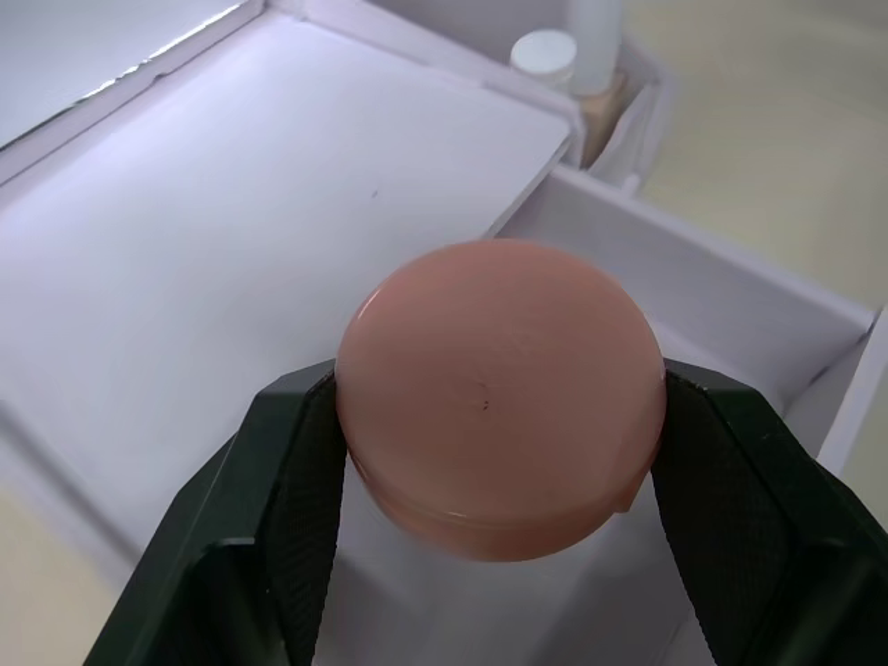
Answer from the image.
Can I get the width of the pink round makeup sponge in inches? Roughly is fine. Tell me briefly. Around 2 in across.
What's the range from the camera to the pink round makeup sponge in inches? Roughly is fine. Tell me briefly. The pink round makeup sponge sits about 3 in away.
